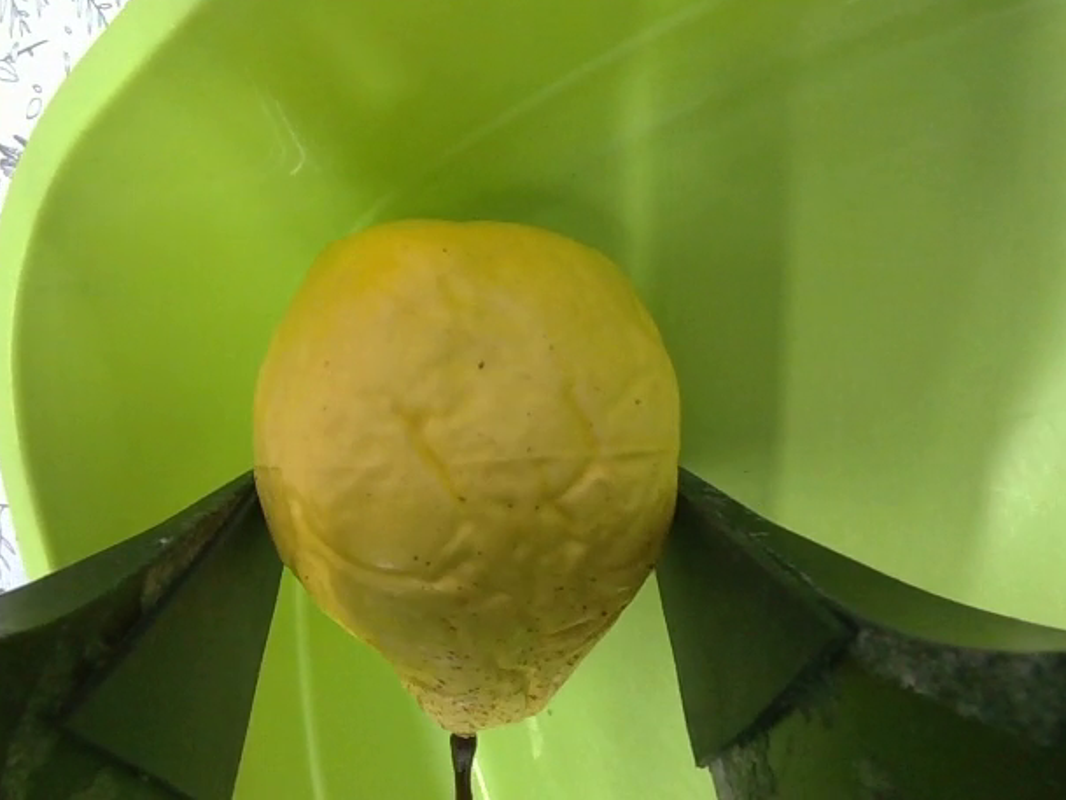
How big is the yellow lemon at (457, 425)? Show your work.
True span ~ 6.7 cm
Edge pixels: (307, 278), (631, 597)
Span in the image = sqrt((631 - 307)**2 + (597 - 278)**2) = 455 px
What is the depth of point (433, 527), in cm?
9.9
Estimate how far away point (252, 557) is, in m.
0.12
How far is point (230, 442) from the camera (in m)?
0.16
